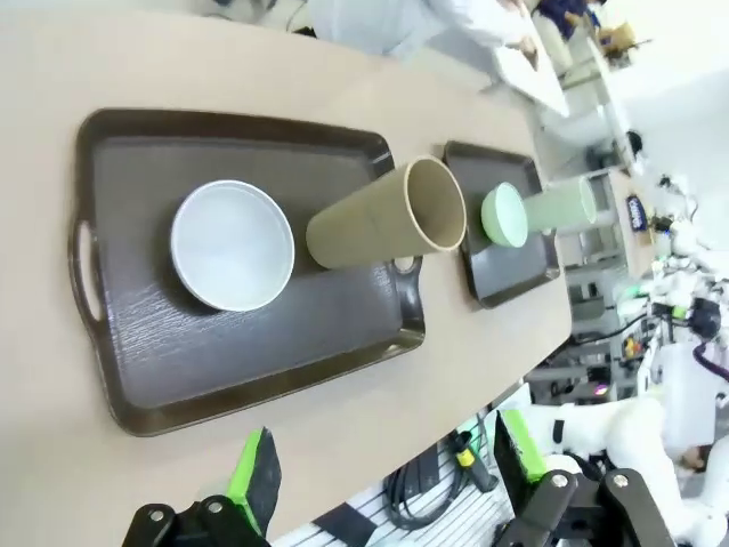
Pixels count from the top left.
Query: how far away is the surface at <262, 482> from the camera in this shot
A) 6 cm B) 11 cm C) 2 cm D) 3 cm
Result: B)
Query: Roughly how much farther back than the surface at <35, 416> is the surface at <152, 239>?
A) 10 cm B) 21 cm
Result: A)
Query: How long would a straight line from the surface at <35, 416> to the surface at <561, 524> be?
A) 35 cm B) 18 cm
Result: A)
Query: The surface at <499, 258> or the surface at <90, 527>, which one's closer?
A) the surface at <90, 527> B) the surface at <499, 258>
Result: A)
Query: I need to know which is nearer the camera, the surface at <561, 524> or the surface at <323, 449>.
A) the surface at <561, 524> B) the surface at <323, 449>
Result: A)
Query: Estimate the real-world distance between the surface at <499, 258> and the surface at <323, 449>.
A) 97 cm B) 50 cm
Result: B)
